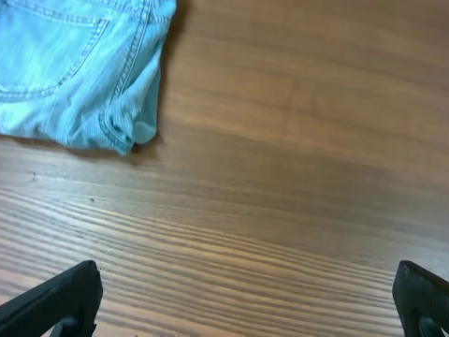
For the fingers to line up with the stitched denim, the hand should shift 21.3 cm to the left.
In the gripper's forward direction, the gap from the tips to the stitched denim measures 27.5 cm.
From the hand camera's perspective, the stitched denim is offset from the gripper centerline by 2.9 cm up.
